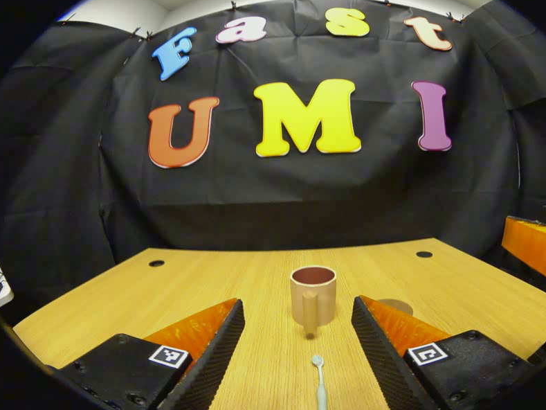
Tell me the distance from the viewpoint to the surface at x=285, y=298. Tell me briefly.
Roughly 39.9 centimetres from the viewpoint.
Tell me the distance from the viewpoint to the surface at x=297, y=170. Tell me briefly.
Roughly 66.0 centimetres from the viewpoint.
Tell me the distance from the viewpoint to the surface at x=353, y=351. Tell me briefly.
Roughly 22.7 centimetres from the viewpoint.
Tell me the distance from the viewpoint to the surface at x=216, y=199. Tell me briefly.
Roughly 69.3 centimetres from the viewpoint.
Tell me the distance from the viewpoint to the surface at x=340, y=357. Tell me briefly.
Roughly 22.1 centimetres from the viewpoint.
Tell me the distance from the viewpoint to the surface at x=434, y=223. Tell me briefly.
Roughly 63.7 centimetres from the viewpoint.
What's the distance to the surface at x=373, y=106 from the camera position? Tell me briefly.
Maybe 61.8 centimetres.
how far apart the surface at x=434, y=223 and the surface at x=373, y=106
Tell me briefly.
Somewhere around 51.9 centimetres.
